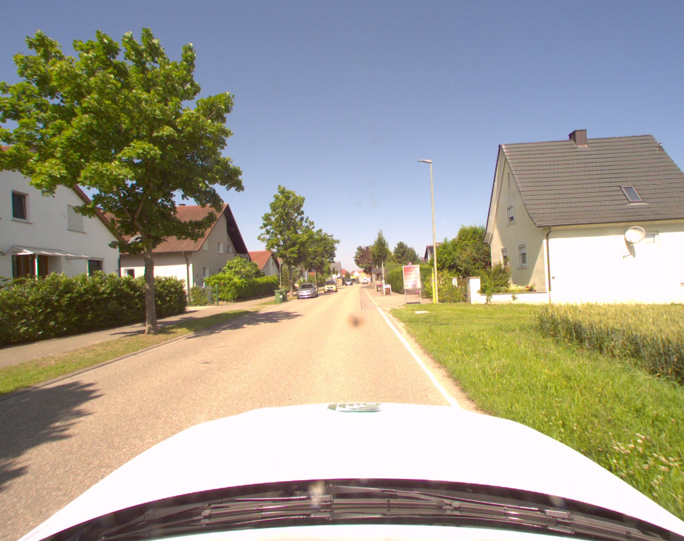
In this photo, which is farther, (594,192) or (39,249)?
(594,192)

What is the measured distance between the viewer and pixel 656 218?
16668 mm

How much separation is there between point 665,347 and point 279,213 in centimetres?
3213

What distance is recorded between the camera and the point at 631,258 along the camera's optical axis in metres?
17.0

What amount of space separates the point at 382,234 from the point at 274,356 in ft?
84.0

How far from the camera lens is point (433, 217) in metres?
18.8

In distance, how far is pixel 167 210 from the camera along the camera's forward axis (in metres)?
13.5

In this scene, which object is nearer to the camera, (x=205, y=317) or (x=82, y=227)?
(x=205, y=317)

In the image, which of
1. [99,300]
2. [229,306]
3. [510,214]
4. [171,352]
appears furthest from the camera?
[229,306]

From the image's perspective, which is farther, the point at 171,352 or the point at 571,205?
the point at 571,205

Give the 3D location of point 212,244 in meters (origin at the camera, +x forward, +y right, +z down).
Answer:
(32.93, -12.72, -2.53)

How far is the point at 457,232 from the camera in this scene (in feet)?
99.9

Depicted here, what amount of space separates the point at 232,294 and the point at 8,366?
21.4 m

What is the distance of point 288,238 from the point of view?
119ft

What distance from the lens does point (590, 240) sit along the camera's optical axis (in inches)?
679

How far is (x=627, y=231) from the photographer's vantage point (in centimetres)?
1705

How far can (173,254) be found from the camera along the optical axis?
28575mm

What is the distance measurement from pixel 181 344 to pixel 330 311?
795 centimetres

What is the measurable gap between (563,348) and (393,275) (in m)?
28.1

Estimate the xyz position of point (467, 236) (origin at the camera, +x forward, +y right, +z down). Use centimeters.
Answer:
(3025, 1158, -312)

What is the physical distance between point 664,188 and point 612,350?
1905cm

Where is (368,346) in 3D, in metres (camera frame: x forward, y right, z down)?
(7.45, 0.60, 1.72)

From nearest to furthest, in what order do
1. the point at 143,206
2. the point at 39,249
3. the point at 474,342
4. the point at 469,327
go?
the point at 474,342 → the point at 469,327 → the point at 143,206 → the point at 39,249
